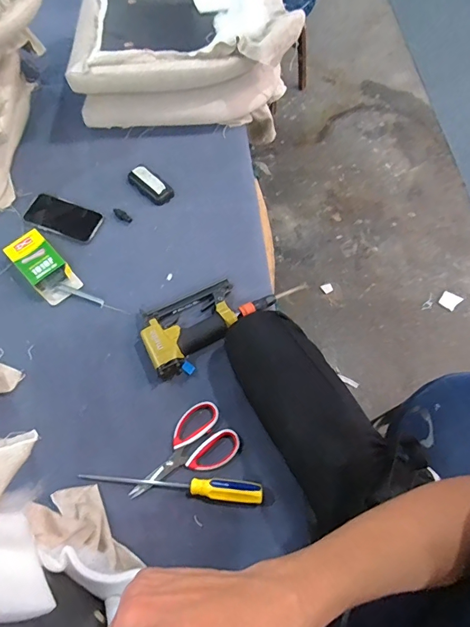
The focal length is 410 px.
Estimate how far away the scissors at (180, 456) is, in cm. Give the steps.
Edge pixels: (131, 498), (227, 429)
Actual size across the line of sight: about 19.5 cm
Size in pixels = sqrt((227 - 131)^2 + (498 - 429)^2) = 118 px
Distance = focal length * actual size / size in pixels = 410 * 19.5 / 118 = 67.8 cm
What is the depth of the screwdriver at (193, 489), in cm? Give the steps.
Edge pixels: (78, 475), (263, 495)
Actual size across the line of sight: about 29.7 cm
Size in pixels = sqrt((263 - 78)^2 + (495 - 475)^2) = 186 px
Distance = focal length * actual size / size in pixels = 410 * 29.7 / 186 = 65.5 cm
